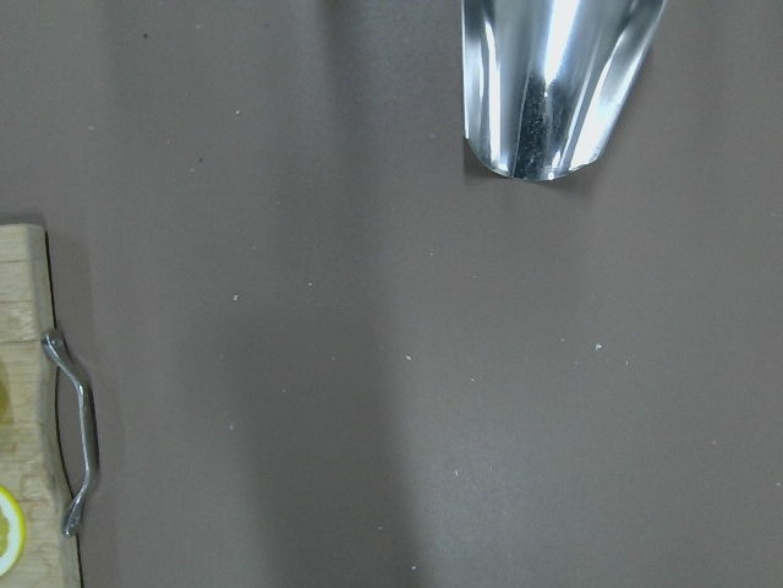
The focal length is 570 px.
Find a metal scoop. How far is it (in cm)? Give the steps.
Position in the image: (556, 86)
Edges: (464, 90), (630, 90)
Size in the image = 630 - 464 = 166 px
Real size ≈ 8.1 cm
Distance from the camera = focal length × real size / size in the image = 570 × 8.1 / 166 = 27.8 cm
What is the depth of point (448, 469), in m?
0.316
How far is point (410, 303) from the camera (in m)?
0.313
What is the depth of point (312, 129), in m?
0.313
